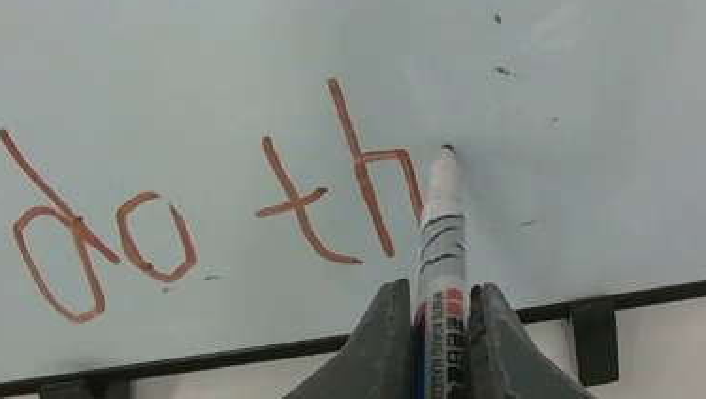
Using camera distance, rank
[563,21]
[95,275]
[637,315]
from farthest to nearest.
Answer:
[637,315] → [95,275] → [563,21]

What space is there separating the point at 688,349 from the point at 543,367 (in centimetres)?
19.1

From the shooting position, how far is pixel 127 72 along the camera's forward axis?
0.205m

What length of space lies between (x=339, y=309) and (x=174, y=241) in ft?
0.164

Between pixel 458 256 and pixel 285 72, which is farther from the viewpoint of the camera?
pixel 285 72

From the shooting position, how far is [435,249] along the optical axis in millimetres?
165

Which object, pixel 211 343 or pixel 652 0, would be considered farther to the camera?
pixel 211 343

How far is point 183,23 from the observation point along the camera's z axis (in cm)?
19.8

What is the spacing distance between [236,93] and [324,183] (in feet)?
0.106

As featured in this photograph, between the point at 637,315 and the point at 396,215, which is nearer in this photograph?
the point at 396,215

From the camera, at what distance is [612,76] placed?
0.192m

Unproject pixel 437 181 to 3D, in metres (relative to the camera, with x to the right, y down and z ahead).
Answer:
(0.021, -0.004, 0.196)

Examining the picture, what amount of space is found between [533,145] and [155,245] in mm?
107

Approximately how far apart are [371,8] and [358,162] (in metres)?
0.041

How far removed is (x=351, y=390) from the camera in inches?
3.70

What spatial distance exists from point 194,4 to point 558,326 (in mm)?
149

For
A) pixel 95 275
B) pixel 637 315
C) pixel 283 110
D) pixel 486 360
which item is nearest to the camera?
pixel 486 360

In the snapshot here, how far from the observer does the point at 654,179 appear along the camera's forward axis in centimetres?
20.6

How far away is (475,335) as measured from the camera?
0.120m

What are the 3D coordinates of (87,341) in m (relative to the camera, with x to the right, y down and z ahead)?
(-0.077, 0.042, 0.250)

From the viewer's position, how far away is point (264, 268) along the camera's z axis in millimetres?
232

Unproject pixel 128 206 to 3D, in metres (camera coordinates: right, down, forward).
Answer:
(-0.059, 0.002, 0.225)

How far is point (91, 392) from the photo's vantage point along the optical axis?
0.260m
